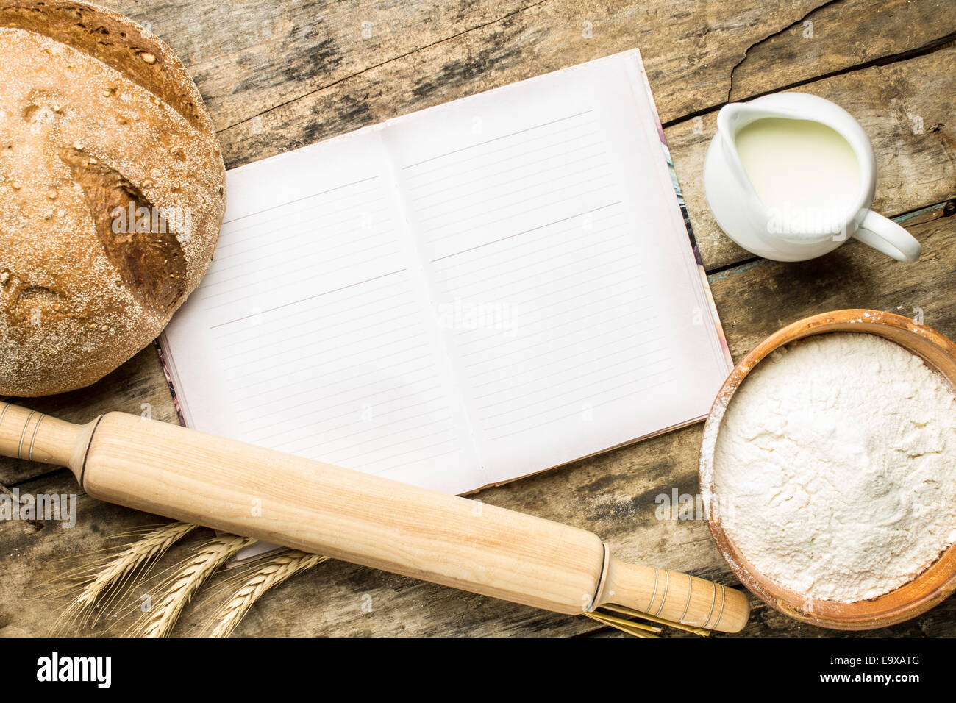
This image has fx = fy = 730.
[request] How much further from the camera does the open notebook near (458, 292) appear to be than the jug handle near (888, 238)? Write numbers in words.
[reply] Three inches.
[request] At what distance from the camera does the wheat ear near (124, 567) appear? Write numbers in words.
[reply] Fifteen inches.
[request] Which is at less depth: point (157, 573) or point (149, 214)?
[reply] Point (149, 214).
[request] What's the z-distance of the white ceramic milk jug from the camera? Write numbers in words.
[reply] Fourteen inches.
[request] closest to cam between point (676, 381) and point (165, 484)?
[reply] Point (165, 484).
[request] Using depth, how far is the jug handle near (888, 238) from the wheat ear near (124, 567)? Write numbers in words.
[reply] Seventeen inches.
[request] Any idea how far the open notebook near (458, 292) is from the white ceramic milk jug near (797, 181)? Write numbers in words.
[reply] Seven inches.
